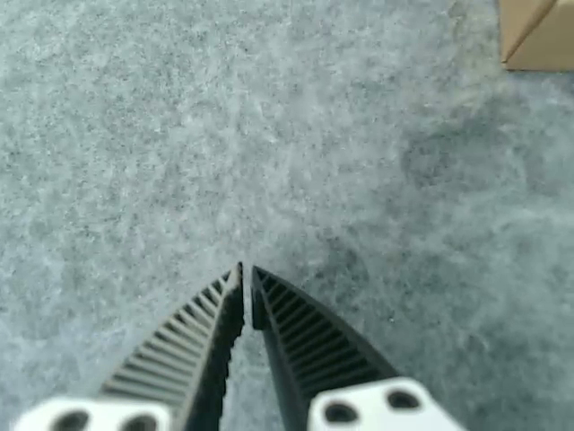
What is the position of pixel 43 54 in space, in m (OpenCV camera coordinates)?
(-0.100, -0.068, 0.168)

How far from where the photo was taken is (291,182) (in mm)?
147

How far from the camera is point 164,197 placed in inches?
5.96

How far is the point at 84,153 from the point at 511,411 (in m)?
0.176

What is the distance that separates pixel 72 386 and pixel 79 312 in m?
0.026

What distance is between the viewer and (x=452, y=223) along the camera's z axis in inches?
5.59

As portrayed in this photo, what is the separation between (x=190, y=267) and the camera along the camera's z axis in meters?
0.148

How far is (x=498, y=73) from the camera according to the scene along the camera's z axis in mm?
150

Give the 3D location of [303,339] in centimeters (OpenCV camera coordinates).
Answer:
(0.4, 2.8, 9.5)

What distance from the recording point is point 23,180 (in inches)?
6.26

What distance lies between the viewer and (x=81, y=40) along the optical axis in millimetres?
167

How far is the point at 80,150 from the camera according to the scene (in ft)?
0.519

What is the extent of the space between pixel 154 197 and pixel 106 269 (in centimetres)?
3.2

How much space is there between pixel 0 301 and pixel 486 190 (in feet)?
0.598

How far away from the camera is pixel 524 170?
14.3 cm

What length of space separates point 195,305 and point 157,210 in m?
0.057

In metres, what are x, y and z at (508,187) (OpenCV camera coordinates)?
(0.077, -0.011, 0.142)

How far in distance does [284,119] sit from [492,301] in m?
0.096
